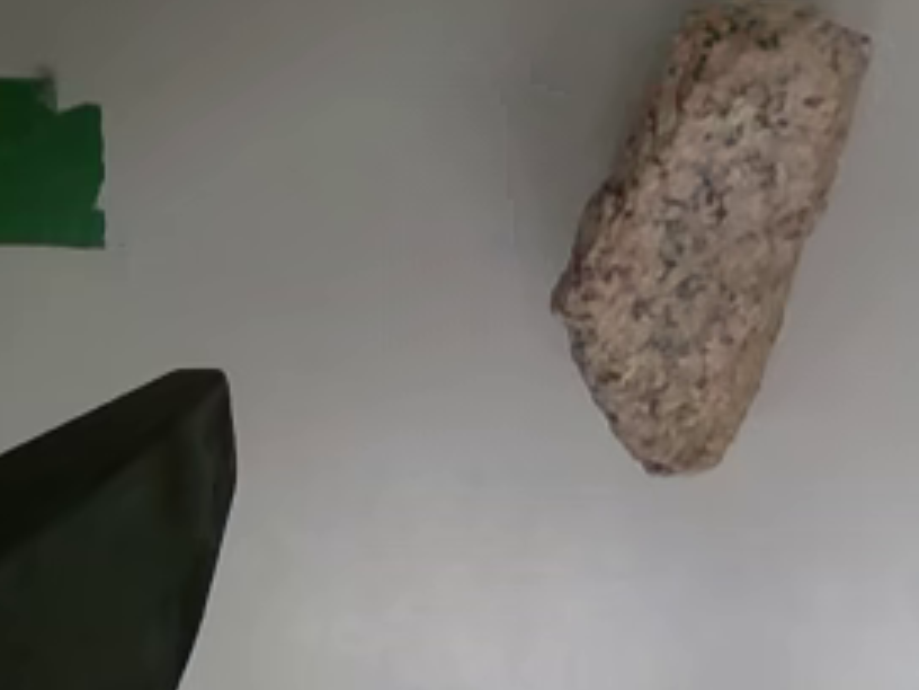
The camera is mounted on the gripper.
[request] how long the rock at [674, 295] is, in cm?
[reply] Roughly 6.0 cm at its longest.
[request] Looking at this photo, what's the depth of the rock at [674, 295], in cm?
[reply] 16.5 cm.
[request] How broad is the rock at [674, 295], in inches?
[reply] Just about 1.1 in.
